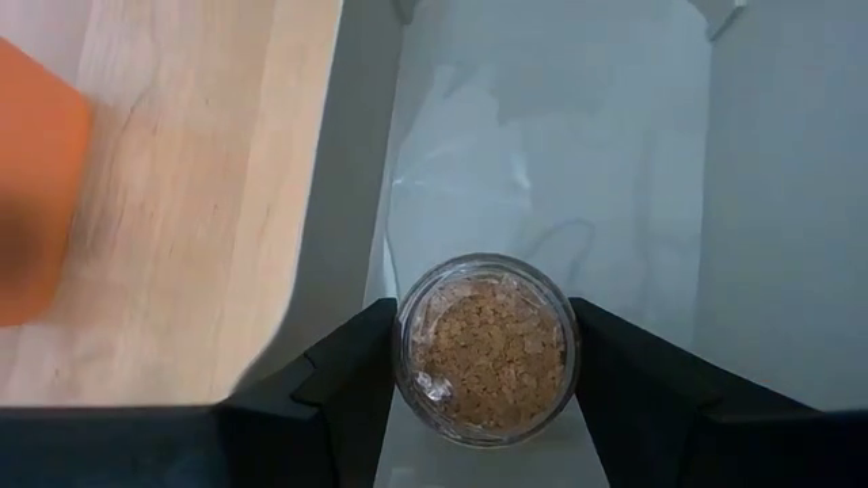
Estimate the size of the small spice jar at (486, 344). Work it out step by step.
True size ≈ 3.6 cm
Opposite edges: (486, 254), (486, 446)
Size in pixels = 446 - 254 = 192 px
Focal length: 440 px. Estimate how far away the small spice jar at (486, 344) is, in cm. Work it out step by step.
Depth = focal length · true size / size in pixels = 440 · 3.6 / 192 = 8.2 cm
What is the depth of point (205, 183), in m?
0.190
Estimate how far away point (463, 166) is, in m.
0.177
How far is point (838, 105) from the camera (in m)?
0.107
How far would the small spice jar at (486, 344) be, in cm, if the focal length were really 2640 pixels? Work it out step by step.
Depth = focal length · true size / size in pixels = 2640 · 3.6 / 192 = 49.5 cm
